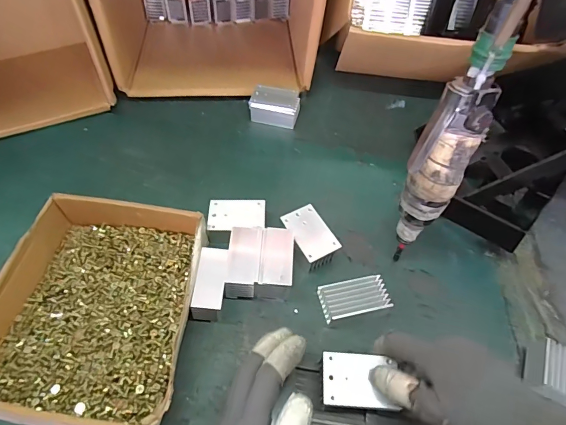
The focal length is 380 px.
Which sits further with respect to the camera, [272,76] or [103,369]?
[272,76]

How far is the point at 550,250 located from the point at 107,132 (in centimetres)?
60.3

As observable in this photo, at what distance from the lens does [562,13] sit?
1.518 feet

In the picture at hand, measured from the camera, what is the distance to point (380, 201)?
1.630 feet

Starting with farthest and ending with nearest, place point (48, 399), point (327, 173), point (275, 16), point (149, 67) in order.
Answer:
point (275, 16) > point (149, 67) > point (327, 173) > point (48, 399)

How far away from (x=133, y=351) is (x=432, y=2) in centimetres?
65.2

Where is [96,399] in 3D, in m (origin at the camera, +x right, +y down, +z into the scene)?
(-0.163, 0.164, 0.327)

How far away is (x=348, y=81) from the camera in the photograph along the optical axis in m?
0.621

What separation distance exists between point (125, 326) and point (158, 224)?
0.115 metres

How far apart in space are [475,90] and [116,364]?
15.17 inches

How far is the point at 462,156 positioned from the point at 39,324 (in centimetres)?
42.9

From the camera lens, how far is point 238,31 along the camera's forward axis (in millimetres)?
676

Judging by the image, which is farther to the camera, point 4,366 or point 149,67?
point 149,67

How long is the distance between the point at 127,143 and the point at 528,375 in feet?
1.795

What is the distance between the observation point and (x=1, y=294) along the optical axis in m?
0.362

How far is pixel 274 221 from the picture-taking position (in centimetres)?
43.3

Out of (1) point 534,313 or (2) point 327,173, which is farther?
(2) point 327,173

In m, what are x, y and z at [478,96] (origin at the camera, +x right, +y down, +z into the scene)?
(0.146, -0.087, 0.290)

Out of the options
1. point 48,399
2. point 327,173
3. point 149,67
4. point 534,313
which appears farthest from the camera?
point 149,67

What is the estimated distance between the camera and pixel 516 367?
38.5 centimetres

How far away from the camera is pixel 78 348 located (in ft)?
1.206

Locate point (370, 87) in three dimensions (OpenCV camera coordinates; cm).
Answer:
(14.2, -20.4, 62.1)

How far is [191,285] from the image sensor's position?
36.7cm
